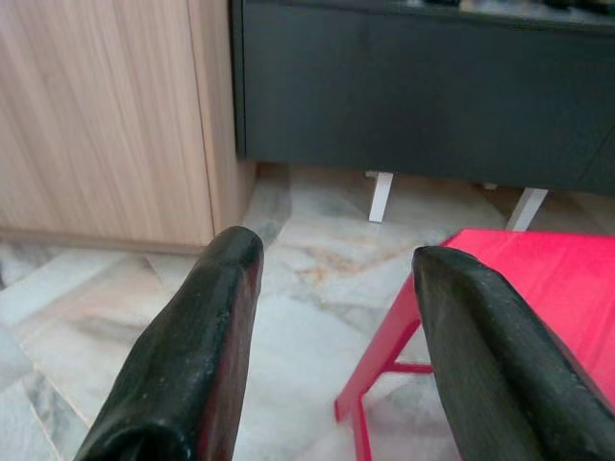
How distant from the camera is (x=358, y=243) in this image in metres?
1.035

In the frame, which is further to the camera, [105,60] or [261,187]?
[261,187]

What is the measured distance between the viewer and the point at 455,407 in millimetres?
80

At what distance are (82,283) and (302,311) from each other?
497 millimetres

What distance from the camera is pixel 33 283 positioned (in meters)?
0.856

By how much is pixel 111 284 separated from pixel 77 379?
0.223m

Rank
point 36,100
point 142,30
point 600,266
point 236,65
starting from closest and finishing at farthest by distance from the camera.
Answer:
1. point 600,266
2. point 142,30
3. point 36,100
4. point 236,65

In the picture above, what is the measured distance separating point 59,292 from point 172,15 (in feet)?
2.081

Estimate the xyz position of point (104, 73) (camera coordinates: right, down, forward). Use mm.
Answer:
(-335, -253, 626)

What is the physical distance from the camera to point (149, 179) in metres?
0.752

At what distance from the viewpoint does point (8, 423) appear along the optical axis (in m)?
0.645

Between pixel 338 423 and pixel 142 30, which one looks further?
pixel 338 423

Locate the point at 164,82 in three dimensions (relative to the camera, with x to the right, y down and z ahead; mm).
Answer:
(-237, -239, 628)

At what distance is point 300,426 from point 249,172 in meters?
0.654

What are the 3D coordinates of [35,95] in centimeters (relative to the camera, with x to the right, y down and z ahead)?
(-47.0, -22.8, 65.7)

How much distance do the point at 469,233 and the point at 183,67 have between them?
496 mm

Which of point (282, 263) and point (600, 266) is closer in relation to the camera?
point (600, 266)

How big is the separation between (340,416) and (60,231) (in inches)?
28.03

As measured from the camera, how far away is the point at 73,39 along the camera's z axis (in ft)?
1.951

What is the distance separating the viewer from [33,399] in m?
0.675

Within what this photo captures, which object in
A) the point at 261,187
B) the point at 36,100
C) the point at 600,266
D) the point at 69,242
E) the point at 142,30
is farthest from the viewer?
the point at 261,187

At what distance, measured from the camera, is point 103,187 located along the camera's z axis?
2.535 feet

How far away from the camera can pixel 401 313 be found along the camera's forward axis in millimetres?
443
